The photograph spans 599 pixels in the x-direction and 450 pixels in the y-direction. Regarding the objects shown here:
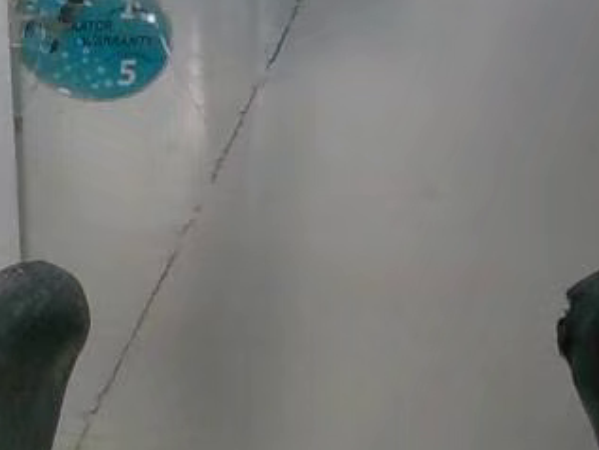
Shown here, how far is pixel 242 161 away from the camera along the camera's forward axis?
40.7 centimetres

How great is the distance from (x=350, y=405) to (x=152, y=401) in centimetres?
13.3

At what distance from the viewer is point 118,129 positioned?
394 millimetres

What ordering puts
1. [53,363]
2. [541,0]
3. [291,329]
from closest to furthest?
1. [53,363]
2. [541,0]
3. [291,329]

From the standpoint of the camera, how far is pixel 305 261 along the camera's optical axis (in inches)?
17.52

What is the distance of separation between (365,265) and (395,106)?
101 mm

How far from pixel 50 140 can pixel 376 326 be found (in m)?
0.223

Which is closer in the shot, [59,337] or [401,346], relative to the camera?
[59,337]

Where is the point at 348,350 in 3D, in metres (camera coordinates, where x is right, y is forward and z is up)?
(0.031, 0.485, -0.080)

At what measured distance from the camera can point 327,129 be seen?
400mm

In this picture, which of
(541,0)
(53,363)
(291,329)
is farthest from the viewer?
(291,329)

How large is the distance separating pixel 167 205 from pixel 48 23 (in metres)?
0.112

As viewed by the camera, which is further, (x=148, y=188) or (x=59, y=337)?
(x=148, y=188)

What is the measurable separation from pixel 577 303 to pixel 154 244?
0.351 meters

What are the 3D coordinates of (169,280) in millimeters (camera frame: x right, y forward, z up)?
(-77, 448, -33)

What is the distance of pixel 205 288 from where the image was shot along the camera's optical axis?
0.451 metres

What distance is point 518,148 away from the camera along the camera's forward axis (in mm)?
415

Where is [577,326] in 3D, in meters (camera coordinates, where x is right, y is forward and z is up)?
(0.037, 0.103, -0.014)

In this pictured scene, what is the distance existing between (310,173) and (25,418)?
33.9 cm

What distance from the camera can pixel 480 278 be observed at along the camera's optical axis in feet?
1.518

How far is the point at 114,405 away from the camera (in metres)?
0.502

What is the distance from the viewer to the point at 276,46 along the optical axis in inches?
14.69

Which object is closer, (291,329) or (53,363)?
(53,363)
